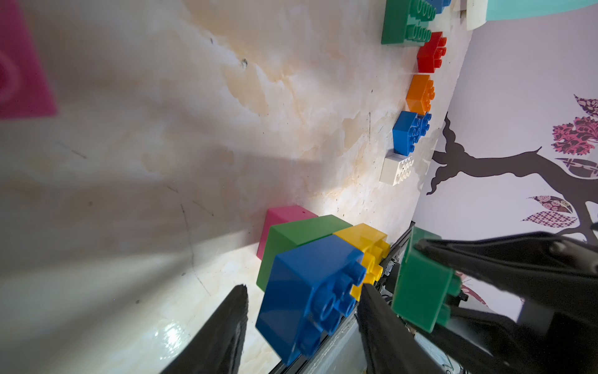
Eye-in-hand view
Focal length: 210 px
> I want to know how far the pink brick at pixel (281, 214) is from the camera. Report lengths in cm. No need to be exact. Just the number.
13
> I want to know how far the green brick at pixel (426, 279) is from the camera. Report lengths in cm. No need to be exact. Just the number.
10
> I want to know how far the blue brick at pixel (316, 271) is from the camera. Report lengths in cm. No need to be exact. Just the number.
8
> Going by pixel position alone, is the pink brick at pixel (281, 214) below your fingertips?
no
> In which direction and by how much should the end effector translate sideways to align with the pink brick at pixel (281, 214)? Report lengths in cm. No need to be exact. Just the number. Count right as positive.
-1
